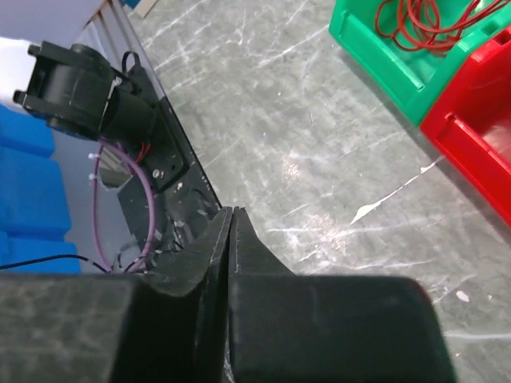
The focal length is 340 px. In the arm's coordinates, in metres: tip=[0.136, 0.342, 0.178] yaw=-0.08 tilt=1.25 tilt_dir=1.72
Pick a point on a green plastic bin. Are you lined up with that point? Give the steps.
Green plastic bin: at (413, 77)
Spot straight below the gripper: (352, 246)
Offset right in the picture ≈ 0.069 m
Offset up in the picture ≈ 0.109 m
Picture right, in the arm's axes = (cos(yaw), sin(yaw)) = (cos(-0.08), sin(-0.08)) = (0.997, -0.080)
Picture up, in the arm's axes = (-sin(yaw), cos(yaw)) = (0.080, 0.997)
Move = offset right × picture right + offset up × picture up = 0.069 × (0.997, -0.080) + 0.109 × (0.080, 0.997) = (0.078, 0.103) m
Target = tip + move = (0.136, 0.342) + (0.078, 0.103) = (0.214, 0.445) m
Distance to move = √(0.078² + 0.103²) = 0.129 m
Lined up (within 0.02 m)? 0.129 ≥ 0.02, so no
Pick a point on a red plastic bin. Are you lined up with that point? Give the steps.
Red plastic bin: at (480, 146)
Spot straight below the gripper: (352, 246)
Offset right in the picture ≈ 0.098 m
Offset up in the picture ≈ 0.052 m
Picture right, in the arm's axes = (cos(yaw), sin(yaw)) = (cos(-0.08), sin(-0.08)) = (0.997, -0.080)
Picture up, in the arm's axes = (-sin(yaw), cos(yaw)) = (0.080, 0.997)
Move = offset right × picture right + offset up × picture up = 0.098 × (0.997, -0.080) + 0.052 × (0.080, 0.997) = (0.102, 0.044) m
Target = tip + move = (0.136, 0.342) + (0.102, 0.044) = (0.238, 0.386) m
Distance to move = √(0.102² + 0.044²) = 0.111 m
Lined up (within 0.02 m)? 0.111 ≥ 0.02, so no
